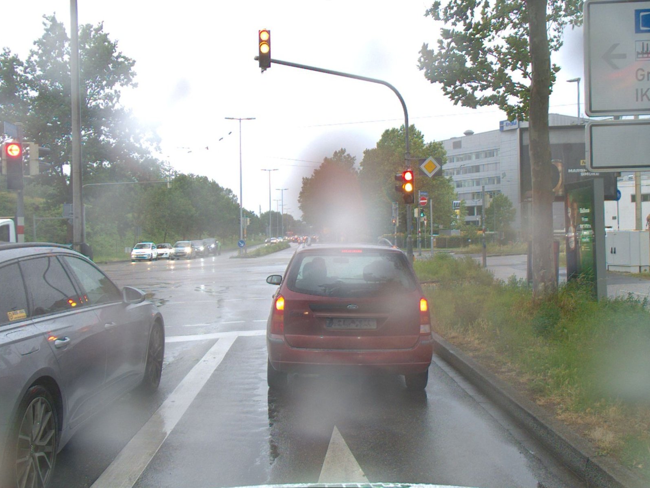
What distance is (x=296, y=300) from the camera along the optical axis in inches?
241

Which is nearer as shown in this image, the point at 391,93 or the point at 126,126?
the point at 391,93

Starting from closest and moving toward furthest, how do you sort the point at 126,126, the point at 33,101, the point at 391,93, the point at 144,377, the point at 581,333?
the point at 144,377 < the point at 581,333 < the point at 391,93 < the point at 33,101 < the point at 126,126

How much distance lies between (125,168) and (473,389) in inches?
2242

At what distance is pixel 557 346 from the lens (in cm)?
745

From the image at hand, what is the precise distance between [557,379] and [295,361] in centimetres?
291

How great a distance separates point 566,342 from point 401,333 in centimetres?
291

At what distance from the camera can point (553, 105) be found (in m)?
7.00

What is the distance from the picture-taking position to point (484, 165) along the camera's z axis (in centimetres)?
722

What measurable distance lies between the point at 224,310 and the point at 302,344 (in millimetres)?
777

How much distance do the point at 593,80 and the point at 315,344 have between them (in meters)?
3.88

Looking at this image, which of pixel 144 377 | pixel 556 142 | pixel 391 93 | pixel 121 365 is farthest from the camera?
pixel 391 93

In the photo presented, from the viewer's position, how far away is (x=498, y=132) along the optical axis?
23.4 ft

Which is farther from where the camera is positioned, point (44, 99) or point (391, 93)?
point (44, 99)

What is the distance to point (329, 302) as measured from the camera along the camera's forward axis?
6052 mm

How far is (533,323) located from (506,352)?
1782 millimetres

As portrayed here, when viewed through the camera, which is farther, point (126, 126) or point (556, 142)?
point (126, 126)

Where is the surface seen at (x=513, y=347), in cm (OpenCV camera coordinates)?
(231, 121, 805)

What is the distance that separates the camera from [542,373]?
6624 millimetres

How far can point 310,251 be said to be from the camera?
6.22m

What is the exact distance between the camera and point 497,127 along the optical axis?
7.14 meters

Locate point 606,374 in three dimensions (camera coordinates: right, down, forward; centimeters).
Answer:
(269, 119, 628)

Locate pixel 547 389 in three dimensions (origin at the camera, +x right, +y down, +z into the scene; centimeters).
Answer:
(239, 148, 705)
